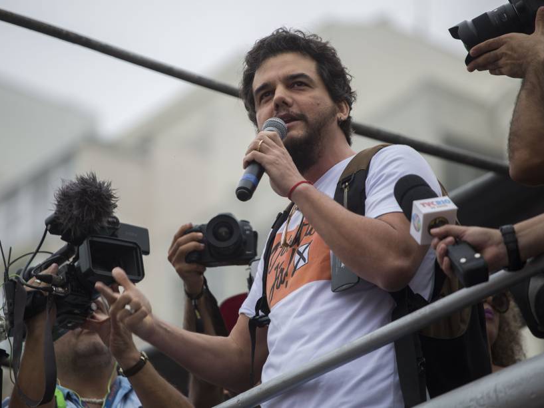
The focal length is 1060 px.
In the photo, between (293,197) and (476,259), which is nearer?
(476,259)

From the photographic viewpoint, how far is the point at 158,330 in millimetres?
3598

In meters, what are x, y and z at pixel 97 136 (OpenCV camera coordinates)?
(-4.17, -1.61, 25.31)

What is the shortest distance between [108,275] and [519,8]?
5.68 feet

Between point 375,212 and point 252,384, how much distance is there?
914 millimetres

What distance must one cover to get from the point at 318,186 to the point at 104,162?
64.5 feet

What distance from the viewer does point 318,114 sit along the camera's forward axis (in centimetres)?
386

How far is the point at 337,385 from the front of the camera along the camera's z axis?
3.09 m

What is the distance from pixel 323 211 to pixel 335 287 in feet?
0.78

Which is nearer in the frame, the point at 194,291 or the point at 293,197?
the point at 293,197

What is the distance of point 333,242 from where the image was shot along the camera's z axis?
10.1ft

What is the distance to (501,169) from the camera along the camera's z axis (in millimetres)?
5191

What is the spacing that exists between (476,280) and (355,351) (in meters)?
0.40

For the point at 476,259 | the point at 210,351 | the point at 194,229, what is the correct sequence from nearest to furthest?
the point at 476,259 → the point at 210,351 → the point at 194,229

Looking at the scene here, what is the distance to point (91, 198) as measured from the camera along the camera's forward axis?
4033mm

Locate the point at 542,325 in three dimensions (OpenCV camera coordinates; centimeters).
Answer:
(89, 40, 348)

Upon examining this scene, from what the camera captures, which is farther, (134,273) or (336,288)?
(134,273)

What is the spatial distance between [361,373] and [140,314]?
0.79 meters

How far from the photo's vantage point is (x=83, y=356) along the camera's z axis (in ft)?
15.6

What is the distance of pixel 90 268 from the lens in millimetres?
3877

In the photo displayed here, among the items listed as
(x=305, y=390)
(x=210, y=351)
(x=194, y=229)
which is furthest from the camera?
(x=194, y=229)

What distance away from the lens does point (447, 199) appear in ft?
9.41

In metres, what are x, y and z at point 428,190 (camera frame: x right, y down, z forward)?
(0.47, -0.04, 3.20)
